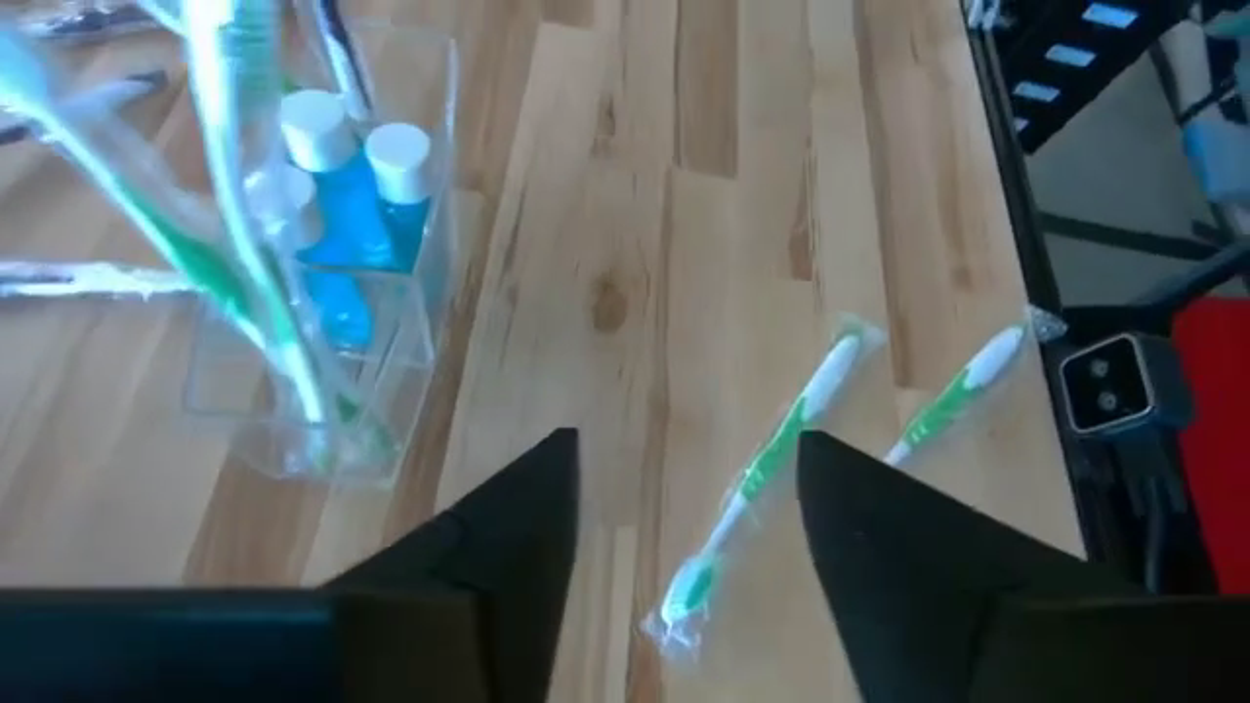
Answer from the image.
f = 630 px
In the real world, the longest dimension of the white cap @ <397, 145> is about 1 in.
As the crow flies, the toothbrush @ <692, 586> to the white cap @ <397, 145> is 8 in.
Comparing the white cap @ <397, 145> with the toothbrush @ <692, 586>, the nearer to the camera is the white cap.
